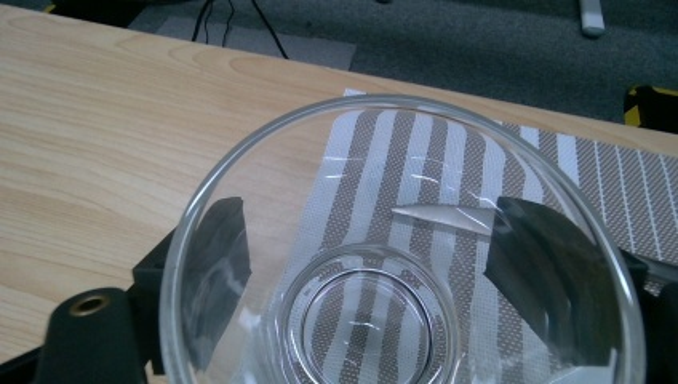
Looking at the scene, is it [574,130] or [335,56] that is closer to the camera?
[574,130]

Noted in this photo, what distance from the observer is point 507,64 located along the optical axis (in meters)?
1.217

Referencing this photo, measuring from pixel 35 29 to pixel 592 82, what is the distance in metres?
1.456

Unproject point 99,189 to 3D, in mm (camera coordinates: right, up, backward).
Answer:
(-137, 1, -198)

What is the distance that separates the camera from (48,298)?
0.168m

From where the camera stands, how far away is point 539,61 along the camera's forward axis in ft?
4.027

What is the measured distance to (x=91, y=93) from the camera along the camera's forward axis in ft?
0.768

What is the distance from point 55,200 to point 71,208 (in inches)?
0.47

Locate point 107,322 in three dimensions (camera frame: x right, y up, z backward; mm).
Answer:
(-37, -21, -55)

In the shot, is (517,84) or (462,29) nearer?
(517,84)

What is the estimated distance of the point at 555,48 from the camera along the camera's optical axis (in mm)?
1262

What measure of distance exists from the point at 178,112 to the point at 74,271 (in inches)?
4.31

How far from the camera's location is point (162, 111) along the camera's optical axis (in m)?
0.227

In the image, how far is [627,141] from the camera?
0.717ft

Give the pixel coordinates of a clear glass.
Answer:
(400, 247)

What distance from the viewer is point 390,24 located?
4.317 ft

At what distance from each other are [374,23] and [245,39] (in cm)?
48.9

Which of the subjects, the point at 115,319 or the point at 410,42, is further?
the point at 410,42
